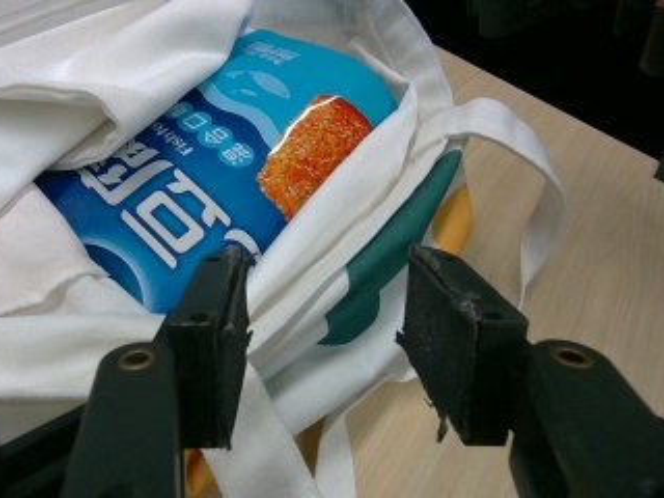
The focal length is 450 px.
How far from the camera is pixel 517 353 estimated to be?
7.5 cm

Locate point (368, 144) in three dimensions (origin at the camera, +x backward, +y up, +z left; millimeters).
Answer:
(-224, 51, -17)

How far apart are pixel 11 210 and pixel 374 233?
14.7cm

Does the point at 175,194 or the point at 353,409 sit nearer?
the point at 175,194

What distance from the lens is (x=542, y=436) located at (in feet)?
0.218

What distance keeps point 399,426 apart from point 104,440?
20.8 centimetres

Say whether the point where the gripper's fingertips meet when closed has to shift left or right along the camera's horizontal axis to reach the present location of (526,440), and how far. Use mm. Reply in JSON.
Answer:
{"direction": "right", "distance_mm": 30}

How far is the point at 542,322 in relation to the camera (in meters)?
0.310

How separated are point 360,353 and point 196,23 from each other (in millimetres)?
196

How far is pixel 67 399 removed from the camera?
123mm

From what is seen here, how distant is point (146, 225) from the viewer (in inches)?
7.52

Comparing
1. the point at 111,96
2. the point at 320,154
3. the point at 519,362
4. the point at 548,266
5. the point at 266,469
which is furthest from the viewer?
the point at 548,266

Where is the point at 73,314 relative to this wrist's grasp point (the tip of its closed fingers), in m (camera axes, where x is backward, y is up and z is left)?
(-0.029, -0.014, 0.085)

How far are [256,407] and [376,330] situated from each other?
3.82 inches

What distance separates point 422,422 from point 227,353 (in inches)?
7.58

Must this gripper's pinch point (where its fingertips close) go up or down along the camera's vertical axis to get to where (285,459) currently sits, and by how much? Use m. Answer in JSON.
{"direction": "down", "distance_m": 0.051}

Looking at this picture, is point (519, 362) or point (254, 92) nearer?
point (519, 362)

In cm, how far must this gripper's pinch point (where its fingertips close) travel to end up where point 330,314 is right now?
7.6

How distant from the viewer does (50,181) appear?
0.635ft

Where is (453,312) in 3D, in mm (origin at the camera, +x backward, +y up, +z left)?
(-81, -11, -21)

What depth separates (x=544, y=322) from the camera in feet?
1.020

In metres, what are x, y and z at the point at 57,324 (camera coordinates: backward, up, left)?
(-0.136, -0.024, 0.088)

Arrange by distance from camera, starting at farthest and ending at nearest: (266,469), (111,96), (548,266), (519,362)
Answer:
(548,266) → (111,96) → (266,469) → (519,362)

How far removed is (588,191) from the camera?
0.423m

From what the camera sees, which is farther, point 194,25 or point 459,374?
point 194,25

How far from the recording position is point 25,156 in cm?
18.0

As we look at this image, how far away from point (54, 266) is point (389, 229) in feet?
0.431
